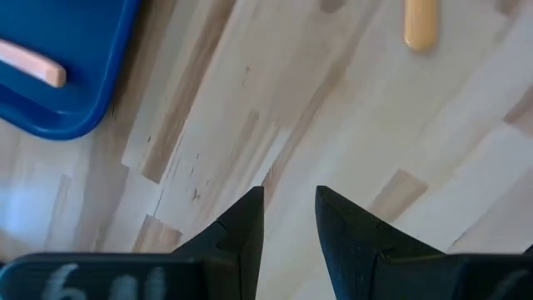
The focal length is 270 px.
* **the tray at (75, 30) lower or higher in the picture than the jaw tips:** Higher.
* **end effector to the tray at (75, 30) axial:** 158mm.
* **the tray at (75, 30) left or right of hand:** Left.
